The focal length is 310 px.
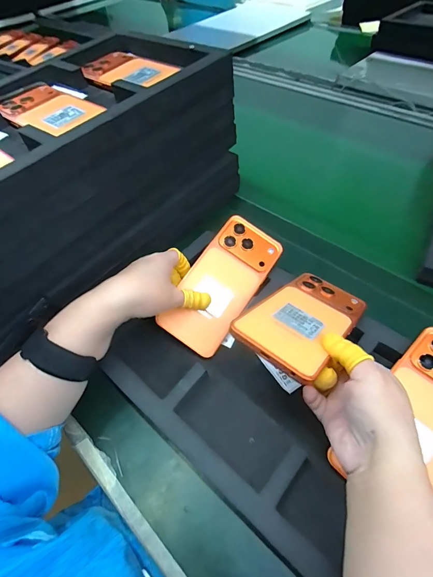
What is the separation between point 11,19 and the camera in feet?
4.37

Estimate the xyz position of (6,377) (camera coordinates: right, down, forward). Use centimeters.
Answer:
(-17.4, 7.3, 25.7)

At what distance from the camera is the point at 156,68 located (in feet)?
1.30

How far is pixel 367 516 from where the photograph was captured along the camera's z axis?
0.18m

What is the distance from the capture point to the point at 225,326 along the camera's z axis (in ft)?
1.14

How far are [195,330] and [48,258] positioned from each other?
0.17 m

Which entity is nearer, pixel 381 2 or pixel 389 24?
pixel 389 24

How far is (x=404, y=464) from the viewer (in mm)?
178

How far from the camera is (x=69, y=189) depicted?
0.30 m

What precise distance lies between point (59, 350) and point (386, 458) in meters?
0.25

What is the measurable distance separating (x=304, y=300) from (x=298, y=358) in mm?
76

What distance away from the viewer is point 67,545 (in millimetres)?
200

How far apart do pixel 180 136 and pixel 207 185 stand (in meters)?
0.09

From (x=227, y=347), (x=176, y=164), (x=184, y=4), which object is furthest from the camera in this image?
(x=184, y=4)

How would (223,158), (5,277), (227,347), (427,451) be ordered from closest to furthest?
(427,451) → (5,277) → (227,347) → (223,158)

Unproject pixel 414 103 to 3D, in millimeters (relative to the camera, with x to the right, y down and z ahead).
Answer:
(425, -398, 668)

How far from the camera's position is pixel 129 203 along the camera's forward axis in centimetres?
37.1

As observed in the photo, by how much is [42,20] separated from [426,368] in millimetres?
1921

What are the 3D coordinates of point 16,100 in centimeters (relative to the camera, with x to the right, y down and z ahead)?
(-24.0, -22.5, 37.3)

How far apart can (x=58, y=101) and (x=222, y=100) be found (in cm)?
20.0

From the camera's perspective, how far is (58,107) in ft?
1.19

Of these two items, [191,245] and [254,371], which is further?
[191,245]

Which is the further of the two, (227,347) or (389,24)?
(389,24)
